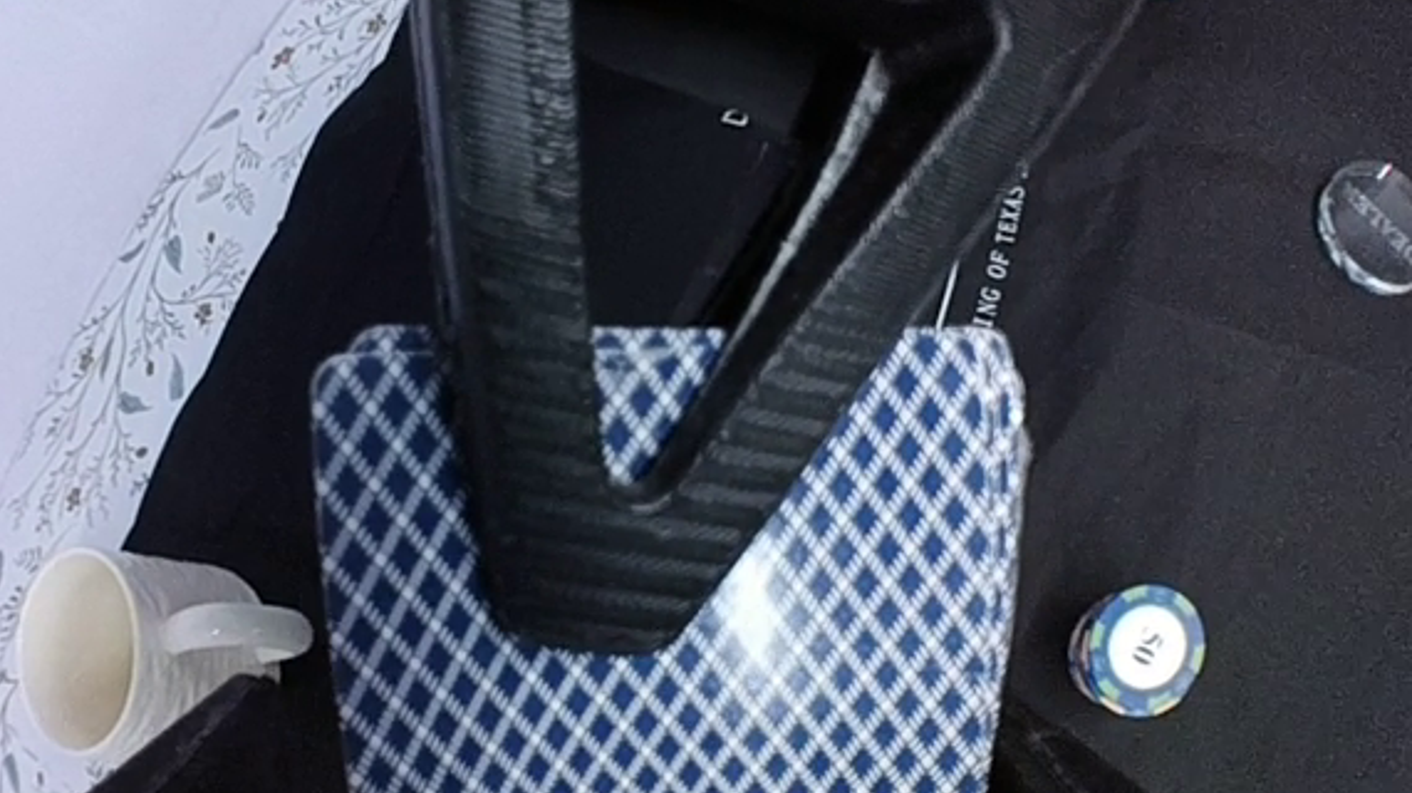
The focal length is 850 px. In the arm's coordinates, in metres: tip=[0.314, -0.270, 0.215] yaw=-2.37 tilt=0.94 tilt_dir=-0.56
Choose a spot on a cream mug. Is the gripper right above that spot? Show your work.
Cream mug: pixel (100, 662)
Where the gripper would land: (615, 731)
Gap right in the picture ≈ -0.308 m
Gap up in the picture ≈ -0.005 m, ignoring height (the point only appears above the landing spot because of the viewpoint)
Picture right, in the arm's axes = (cos(yaw), sin(yaw)) = (cos(-2.37), sin(-2.37)) = (-0.717, -0.697)
Picture up, in the arm's axes = (-sin(yaw), cos(yaw)) = (0.697, -0.717)
Move = gap right × picture right + gap up × picture up = -0.308 × (-0.717, -0.697) + (-0.005) × (0.697, -0.717) = (0.217, 0.218) m
Target = tip + move = (0.314, -0.270) + (0.217, 0.218) = (0.531, -0.052) m
Length of the move = √(0.217² + 0.218²) = 0.308 m
Lined up (within 0.02 m)? 0.308 ≥ 0.02, so no
